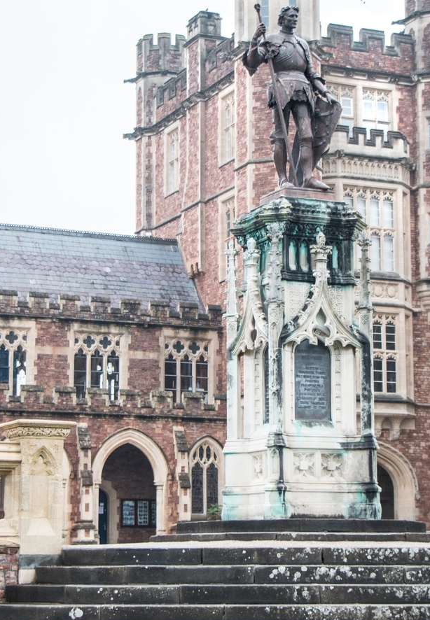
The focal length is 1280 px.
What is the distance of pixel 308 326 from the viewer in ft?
55.6

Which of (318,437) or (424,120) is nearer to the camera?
(318,437)

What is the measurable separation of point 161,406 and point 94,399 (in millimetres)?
2067

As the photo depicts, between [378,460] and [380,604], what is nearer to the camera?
[380,604]

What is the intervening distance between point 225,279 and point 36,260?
21.4 ft

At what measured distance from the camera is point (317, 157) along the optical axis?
18.4 meters

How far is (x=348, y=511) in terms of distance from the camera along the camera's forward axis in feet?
54.4

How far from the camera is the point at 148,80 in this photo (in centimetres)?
5103

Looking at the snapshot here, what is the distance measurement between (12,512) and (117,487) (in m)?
26.3

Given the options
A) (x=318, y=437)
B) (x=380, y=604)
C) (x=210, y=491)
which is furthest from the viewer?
(x=210, y=491)

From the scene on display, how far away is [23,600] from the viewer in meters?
13.9

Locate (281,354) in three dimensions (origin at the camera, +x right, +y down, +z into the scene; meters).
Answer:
(0.87, 0.59, 16.81)

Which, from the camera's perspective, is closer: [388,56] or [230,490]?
[230,490]

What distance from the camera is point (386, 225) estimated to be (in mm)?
41263

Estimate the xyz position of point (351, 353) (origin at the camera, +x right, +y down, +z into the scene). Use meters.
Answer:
(1.83, 0.59, 17.19)

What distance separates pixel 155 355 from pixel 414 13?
14.6m

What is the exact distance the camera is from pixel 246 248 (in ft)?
58.5

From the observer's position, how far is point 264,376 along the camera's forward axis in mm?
17184

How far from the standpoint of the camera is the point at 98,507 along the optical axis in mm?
39207

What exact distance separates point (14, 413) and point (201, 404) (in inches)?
226

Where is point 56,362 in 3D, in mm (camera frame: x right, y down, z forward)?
(-5002, 1668, 40357)

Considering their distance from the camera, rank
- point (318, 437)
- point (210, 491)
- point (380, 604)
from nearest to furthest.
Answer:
point (380, 604), point (318, 437), point (210, 491)

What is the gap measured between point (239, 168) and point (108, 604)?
95.7ft
